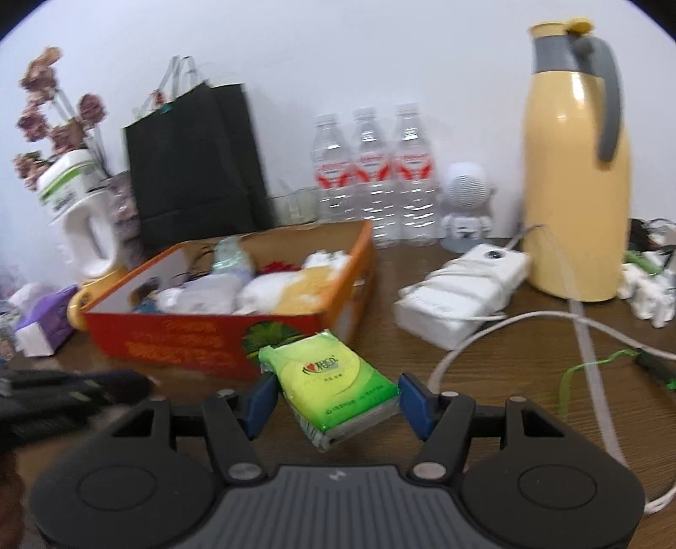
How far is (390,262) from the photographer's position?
1.427 ft

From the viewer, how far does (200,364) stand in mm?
259

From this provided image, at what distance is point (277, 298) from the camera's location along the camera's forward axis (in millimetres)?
291

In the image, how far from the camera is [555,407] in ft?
0.565

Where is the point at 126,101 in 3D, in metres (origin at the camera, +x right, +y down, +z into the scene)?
(-0.499, -0.476, 0.491)

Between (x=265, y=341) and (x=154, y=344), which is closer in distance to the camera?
(x=265, y=341)

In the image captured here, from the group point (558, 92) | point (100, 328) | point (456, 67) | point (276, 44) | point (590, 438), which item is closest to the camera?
point (590, 438)

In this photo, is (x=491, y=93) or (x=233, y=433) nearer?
(x=233, y=433)

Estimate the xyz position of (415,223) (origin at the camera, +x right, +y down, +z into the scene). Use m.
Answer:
(0.120, -0.128, 0.474)

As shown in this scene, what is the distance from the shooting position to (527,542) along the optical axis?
32 millimetres

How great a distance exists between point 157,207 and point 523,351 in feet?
1.961

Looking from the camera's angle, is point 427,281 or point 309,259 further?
point 309,259

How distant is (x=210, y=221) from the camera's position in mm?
473

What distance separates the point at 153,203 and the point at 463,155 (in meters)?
0.547

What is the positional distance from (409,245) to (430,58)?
31.1 cm

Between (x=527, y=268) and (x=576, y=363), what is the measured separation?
0.130m

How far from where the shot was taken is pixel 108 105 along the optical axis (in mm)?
500

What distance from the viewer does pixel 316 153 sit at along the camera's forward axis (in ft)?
1.463

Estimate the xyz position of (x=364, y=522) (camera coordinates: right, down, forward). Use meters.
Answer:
(0.004, 0.036, 0.043)

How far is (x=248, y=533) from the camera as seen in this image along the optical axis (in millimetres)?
39

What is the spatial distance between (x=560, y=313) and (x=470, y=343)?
4.20 inches

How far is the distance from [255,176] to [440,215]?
315 mm

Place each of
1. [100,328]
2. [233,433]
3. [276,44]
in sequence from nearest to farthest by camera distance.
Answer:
[233,433]
[100,328]
[276,44]
